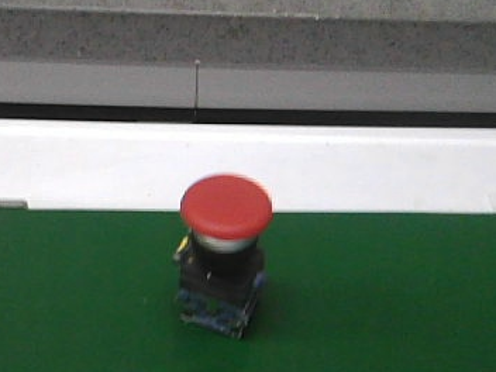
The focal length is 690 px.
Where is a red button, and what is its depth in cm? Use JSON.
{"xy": [226, 205], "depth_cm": 28.1}
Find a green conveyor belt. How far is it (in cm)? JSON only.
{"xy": [47, 309], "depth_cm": 33.6}
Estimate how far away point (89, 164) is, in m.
0.507
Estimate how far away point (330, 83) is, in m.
0.526
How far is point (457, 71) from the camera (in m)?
0.510
